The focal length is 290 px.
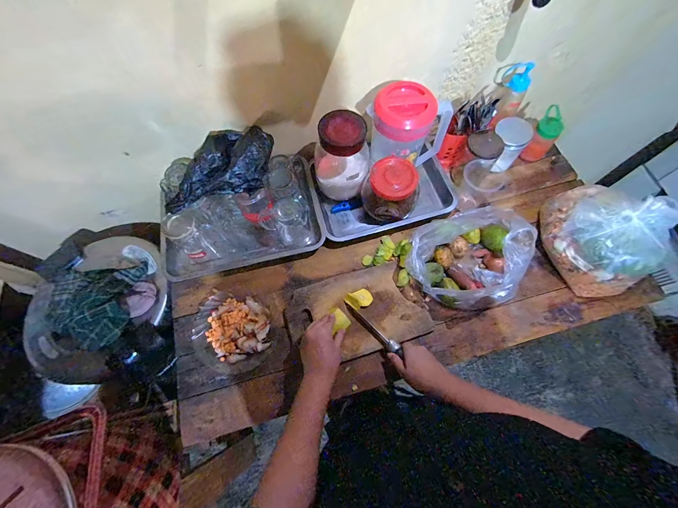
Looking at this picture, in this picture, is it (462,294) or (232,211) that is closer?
(462,294)

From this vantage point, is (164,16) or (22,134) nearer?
(164,16)

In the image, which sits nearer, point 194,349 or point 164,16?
point 164,16

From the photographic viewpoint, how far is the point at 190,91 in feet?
1.875

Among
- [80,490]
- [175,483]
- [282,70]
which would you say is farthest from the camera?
[175,483]

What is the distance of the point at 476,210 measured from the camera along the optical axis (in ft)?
2.110

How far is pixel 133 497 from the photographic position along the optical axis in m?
0.528

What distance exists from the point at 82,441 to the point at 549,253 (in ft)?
3.238

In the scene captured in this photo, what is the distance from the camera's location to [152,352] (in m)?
0.683

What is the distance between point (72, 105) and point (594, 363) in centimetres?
209.3

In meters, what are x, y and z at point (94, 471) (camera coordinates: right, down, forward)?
(-0.392, 0.348, 0.467)

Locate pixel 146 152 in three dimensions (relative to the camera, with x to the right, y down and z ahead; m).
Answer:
(-0.454, -0.240, 0.688)

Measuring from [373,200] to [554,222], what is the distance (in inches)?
15.76

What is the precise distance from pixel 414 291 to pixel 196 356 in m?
0.501

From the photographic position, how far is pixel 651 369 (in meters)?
1.356

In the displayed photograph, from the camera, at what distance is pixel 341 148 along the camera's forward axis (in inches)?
24.50

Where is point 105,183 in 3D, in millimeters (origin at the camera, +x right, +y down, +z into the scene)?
(-619, -186, 774)

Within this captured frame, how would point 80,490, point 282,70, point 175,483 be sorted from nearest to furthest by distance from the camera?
point 80,490
point 282,70
point 175,483

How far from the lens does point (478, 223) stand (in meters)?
0.688

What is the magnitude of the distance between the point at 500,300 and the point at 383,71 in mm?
556

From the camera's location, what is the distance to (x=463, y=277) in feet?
2.146

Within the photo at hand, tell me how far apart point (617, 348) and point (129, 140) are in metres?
2.074

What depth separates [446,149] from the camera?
0.774m
